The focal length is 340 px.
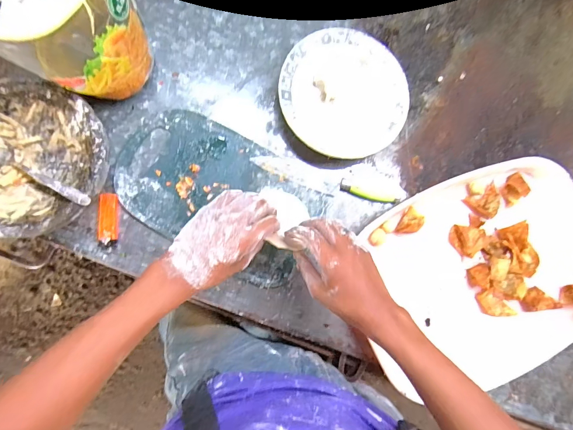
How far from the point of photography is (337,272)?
38.1cm

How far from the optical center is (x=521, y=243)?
532mm

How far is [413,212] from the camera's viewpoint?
534 millimetres

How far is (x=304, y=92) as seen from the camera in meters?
0.529

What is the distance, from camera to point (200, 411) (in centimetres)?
35.6

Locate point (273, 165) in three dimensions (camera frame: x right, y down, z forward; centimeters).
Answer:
(-2.0, -7.6, 53.1)

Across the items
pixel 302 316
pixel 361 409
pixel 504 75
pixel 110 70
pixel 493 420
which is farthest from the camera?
pixel 504 75

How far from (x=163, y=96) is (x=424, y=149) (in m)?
0.424

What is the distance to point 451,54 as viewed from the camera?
0.594m

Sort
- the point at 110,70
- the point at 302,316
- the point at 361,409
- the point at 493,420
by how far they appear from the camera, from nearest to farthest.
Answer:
the point at 493,420 → the point at 361,409 → the point at 110,70 → the point at 302,316

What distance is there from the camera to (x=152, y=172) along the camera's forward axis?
19.89 inches

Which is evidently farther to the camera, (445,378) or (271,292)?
(271,292)

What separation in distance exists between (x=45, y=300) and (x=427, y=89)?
4.225ft

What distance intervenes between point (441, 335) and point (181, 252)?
0.445 meters

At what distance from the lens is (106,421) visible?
114.9cm

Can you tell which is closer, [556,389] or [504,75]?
[556,389]

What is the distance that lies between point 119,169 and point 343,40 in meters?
0.390

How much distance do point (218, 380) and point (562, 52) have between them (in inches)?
30.81

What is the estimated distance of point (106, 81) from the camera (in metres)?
0.449

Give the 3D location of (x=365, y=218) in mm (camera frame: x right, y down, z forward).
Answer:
(127, 5, 546)

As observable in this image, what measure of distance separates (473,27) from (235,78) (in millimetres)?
433

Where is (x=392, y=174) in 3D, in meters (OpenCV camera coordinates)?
(0.173, -0.065, 0.561)

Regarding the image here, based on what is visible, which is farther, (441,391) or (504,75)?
(504,75)
